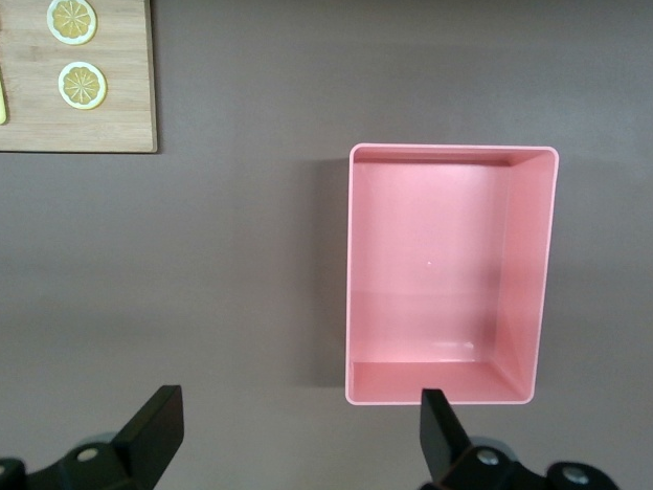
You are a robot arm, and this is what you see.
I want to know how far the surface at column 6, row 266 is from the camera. Looking through the camera, the surface at column 6, row 266 is about 57.8 cm away.
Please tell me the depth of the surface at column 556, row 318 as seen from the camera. The distance between the lens and the surface at column 556, row 318 is 59.5 cm.
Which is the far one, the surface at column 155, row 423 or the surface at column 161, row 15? Between the surface at column 155, row 423 and the surface at column 161, row 15, the more distant from the lens is the surface at column 161, row 15.
